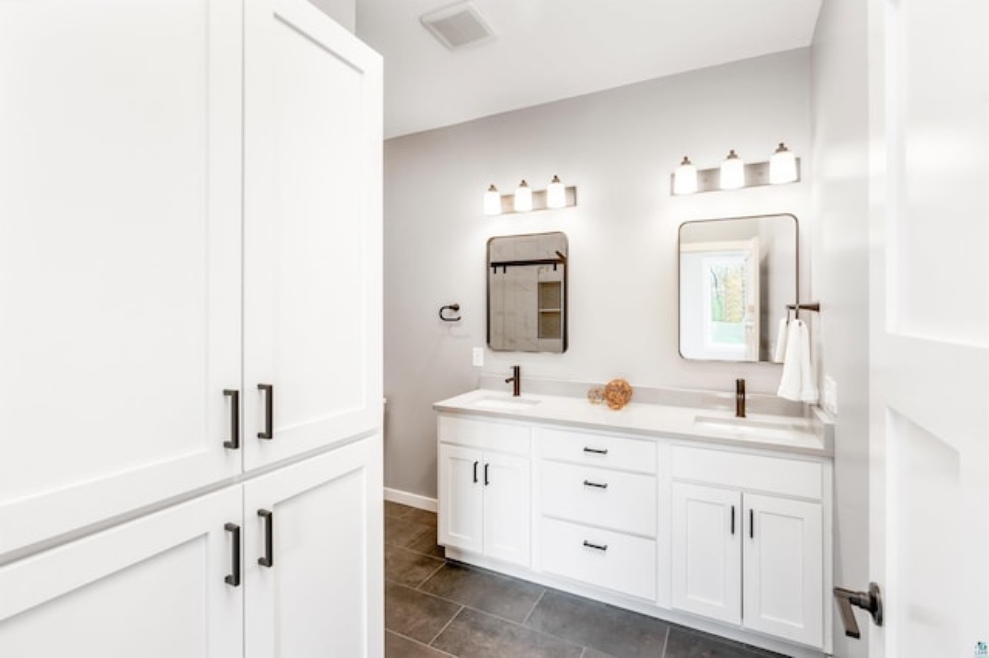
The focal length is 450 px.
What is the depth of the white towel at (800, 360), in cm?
200.2
